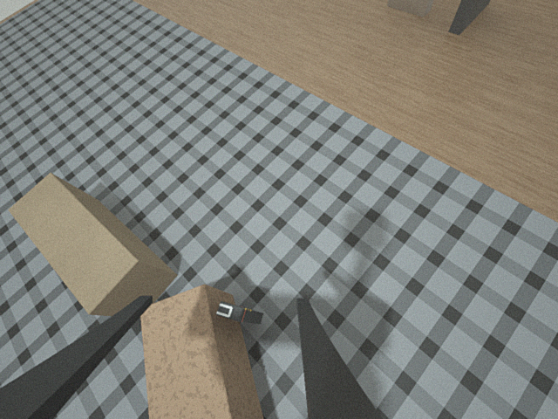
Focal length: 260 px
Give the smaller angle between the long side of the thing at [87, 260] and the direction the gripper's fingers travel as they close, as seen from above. Approximately 37 degrees
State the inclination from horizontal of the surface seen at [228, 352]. Approximately 90 degrees
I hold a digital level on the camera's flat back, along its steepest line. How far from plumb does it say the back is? Approximately 64 degrees
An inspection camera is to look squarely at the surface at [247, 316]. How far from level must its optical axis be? Approximately 0 degrees
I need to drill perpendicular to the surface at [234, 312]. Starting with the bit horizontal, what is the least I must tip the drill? Approximately 90 degrees
